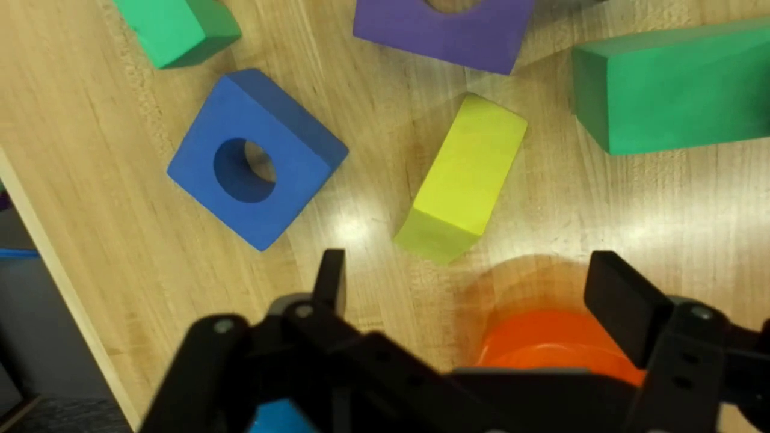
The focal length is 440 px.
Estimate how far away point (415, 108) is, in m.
0.25
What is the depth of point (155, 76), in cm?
28.3
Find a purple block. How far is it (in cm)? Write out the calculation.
Pixel: (471, 38)
Edge pixels: (358, 37), (523, 37)
Span in pixels = 523 - 358 = 165 px
Physical span: about 7.5 cm
Depth = focal length * physical span / span in pixels = 440 * 7.5 / 165 = 20.0 cm
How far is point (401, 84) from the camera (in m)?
0.25
